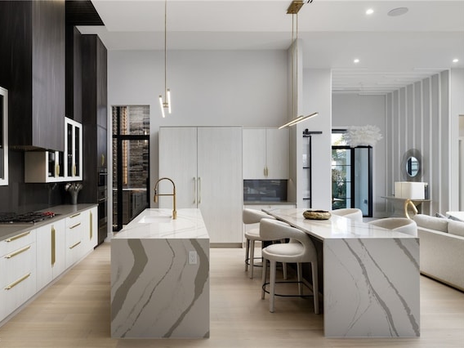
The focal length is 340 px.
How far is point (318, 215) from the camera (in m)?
3.633
